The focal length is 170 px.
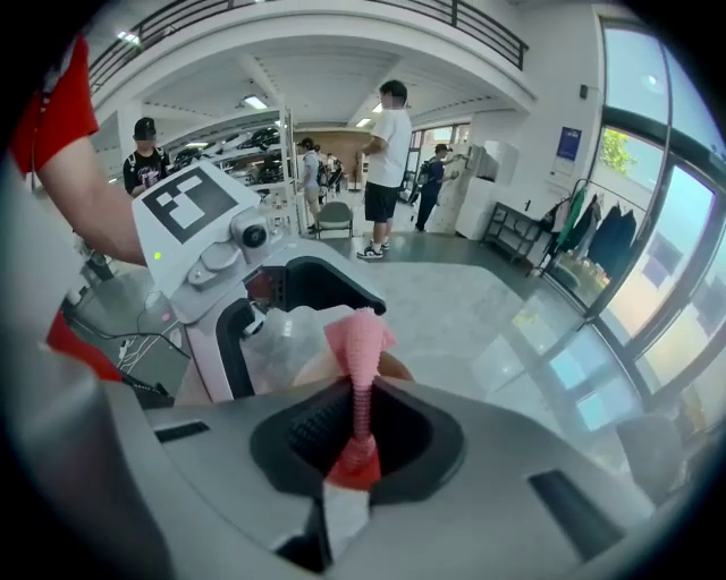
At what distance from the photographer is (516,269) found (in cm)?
208.0

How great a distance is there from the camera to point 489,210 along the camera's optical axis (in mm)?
2418

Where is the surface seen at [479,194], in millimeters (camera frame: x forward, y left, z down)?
(2409, -1942, -1654)

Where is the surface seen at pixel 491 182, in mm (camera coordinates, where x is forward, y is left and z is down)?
(2128, -2021, -1733)

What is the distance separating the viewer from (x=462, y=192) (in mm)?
2897

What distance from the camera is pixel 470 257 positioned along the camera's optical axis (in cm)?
228.2

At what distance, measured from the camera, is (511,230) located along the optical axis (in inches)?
87.53

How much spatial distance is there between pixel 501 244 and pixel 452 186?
1664mm

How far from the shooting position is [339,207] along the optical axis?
2.093 metres

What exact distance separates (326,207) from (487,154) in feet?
9.538

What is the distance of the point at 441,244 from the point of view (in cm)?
261.3

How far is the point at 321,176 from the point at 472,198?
8.927 feet

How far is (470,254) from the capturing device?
92.94 inches
